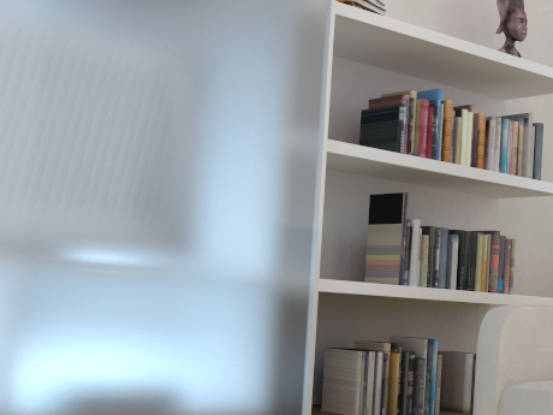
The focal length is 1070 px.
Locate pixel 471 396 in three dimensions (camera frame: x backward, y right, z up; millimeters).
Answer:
(-4043, 752, -726)

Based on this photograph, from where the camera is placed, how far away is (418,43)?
3903 millimetres

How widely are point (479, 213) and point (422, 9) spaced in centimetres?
92

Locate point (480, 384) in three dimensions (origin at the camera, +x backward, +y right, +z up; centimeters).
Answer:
(-281, 55, -47)

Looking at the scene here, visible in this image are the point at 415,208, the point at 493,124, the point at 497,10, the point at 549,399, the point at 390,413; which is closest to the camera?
the point at 549,399

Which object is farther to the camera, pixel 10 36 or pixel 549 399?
pixel 10 36

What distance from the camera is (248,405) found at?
9.99 feet

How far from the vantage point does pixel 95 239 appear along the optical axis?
2.77 metres

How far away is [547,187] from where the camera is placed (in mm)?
4248

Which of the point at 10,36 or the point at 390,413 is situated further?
the point at 390,413

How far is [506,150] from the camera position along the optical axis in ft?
13.7

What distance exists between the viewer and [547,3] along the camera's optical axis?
5006mm

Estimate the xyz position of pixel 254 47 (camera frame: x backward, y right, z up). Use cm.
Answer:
(-310, -6, 46)

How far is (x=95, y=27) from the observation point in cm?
280

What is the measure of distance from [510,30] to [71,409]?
8.50 feet

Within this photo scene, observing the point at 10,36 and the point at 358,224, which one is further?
the point at 358,224

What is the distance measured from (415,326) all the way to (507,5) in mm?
1394

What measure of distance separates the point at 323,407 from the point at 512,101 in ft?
5.96

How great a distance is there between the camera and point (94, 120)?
2785mm

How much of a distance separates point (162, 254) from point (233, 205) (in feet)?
0.89

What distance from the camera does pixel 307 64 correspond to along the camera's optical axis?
10.6 ft

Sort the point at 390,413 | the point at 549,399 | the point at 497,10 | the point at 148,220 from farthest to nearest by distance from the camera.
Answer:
the point at 497,10 → the point at 390,413 → the point at 148,220 → the point at 549,399

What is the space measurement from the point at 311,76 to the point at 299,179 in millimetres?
316
